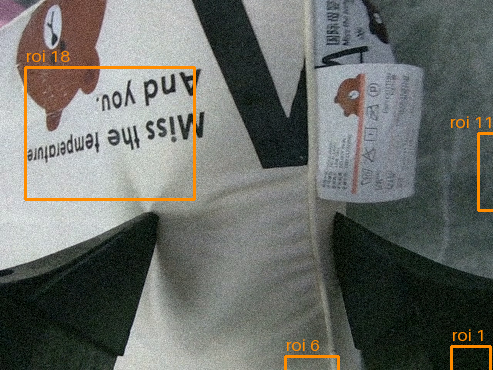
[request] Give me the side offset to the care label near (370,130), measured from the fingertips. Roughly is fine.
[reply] Right 0.05 m.
